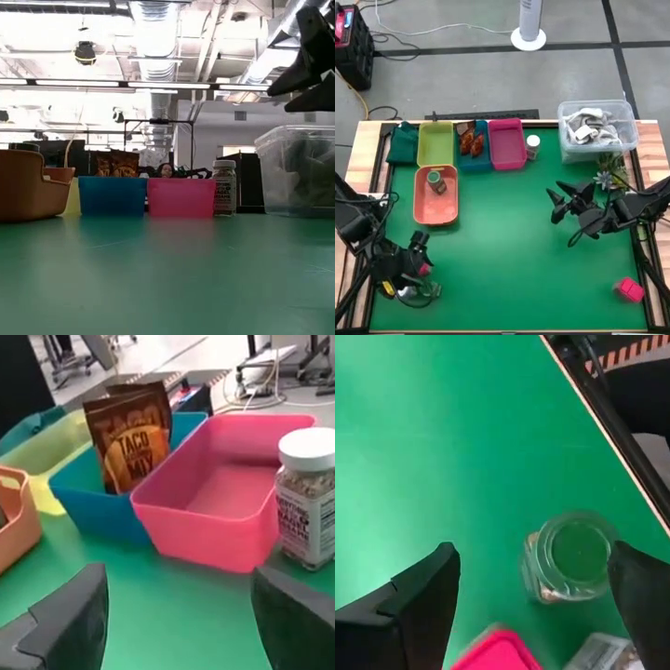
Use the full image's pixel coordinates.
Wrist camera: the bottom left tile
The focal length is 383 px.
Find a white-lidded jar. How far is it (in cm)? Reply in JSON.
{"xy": [314, 496], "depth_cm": 27.2}
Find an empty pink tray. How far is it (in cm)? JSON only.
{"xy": [218, 501], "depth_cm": 42.8}
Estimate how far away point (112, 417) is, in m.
0.406
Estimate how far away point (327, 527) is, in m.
0.290
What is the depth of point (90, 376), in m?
4.662
